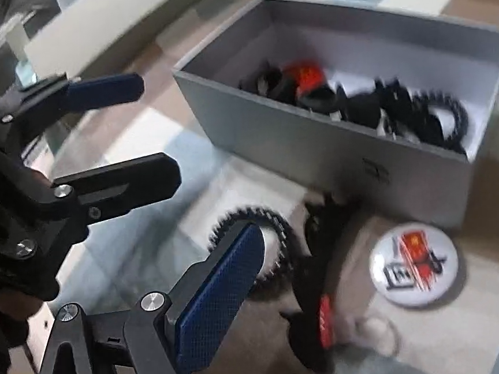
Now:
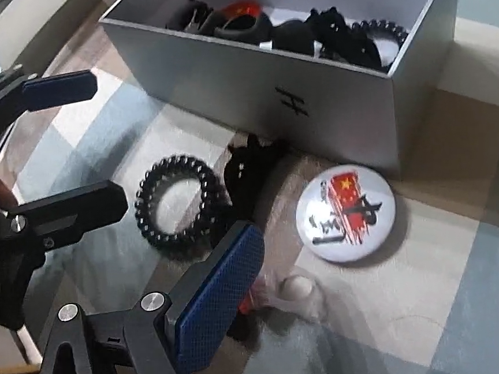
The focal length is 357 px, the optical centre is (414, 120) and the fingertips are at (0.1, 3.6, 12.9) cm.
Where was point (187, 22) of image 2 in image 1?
[257, 82]
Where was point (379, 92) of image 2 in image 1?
[460, 173]
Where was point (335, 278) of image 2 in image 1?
[406, 319]
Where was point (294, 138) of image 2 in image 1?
[367, 198]
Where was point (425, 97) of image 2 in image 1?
[481, 166]
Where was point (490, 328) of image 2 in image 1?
out of view
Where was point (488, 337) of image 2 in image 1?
out of view
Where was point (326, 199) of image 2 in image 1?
[397, 252]
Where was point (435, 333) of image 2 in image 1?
[489, 363]
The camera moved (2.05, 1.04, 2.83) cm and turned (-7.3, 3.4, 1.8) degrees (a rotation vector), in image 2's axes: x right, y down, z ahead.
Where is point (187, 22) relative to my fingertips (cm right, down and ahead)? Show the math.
In image 1: (257, 82)
Lens distortion: too large to triangulate
Depth by eye: about 16.3 cm
Right of the camera: about -12.6 cm
Down from the camera: about -5.5 cm
From the fingertips = (right, down, depth) - fingertips = (-12.6, -5.5, 16.3) - (0.1, 3.6, 12.9) = (-12.7, -9.1, 3.4) cm
Would the fingertips close on that exact spot? no
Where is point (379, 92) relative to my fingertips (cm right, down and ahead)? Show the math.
In image 1: (460, 173)
Lens distortion: small
Corrected for the turn = (460, 173) rotated by (7.3, -3.4, -1.8) degrees = (439, 126)
Shift in x = 439 - 379 = 60 px
Pixels from centre = 439 - 414 = 25 px
Depth = (focal length * move right - pixels from centre * move ahead) / shift = (357 * 2.05 - 25 * 2.83) / 60 = (731.85 - 70.75) / 60 = 661.1 / 60 = 11.0 cm
Right of the camera = (x - centre x) * depth / focal length = (379 - 414) * 11.0 / 357 = -1.1 cm
Down from the camera = (y - centre y) * depth / focal length = (92 - 120) * 11.0 / 357 = -0.9 cm
From the fingertips = (right, down, depth) - fingertips = (-1.1, -0.9, 11.0) - (0.1, 3.6, 12.9) = (-1.2, -4.5, -1.9) cm
Would the fingertips close on that exact spot? no
